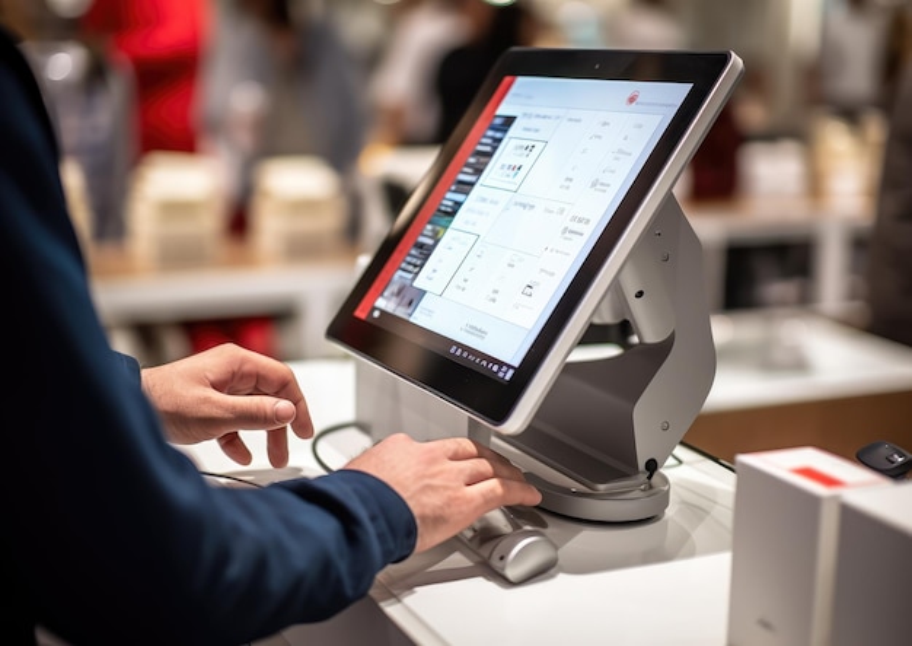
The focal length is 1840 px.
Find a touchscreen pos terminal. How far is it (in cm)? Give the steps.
Location: (551, 276)
Endpoints: (507, 451), (608, 53)
Apparent size = √((608 − 507)² + (451 − 53)²) = 411 px
Physical size ≈ 32.2 cm
Depth = focal length × physical size ÷ apparent size = 1840 × 32.2 ÷ 411 = 144.2 cm
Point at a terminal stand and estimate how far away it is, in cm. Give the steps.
Location: (600, 394)
Endpoints: (376, 438), (708, 324)
Apparent size = √((708 − 376)² + (438 − 324)²) = 351 px
Physical size ≈ 27.7 cm
Depth = focal length × physical size ÷ apparent size = 1840 × 27.7 ÷ 351 = 145.2 cm
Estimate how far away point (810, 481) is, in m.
1.185
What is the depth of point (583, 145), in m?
1.424
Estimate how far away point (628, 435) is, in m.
1.441
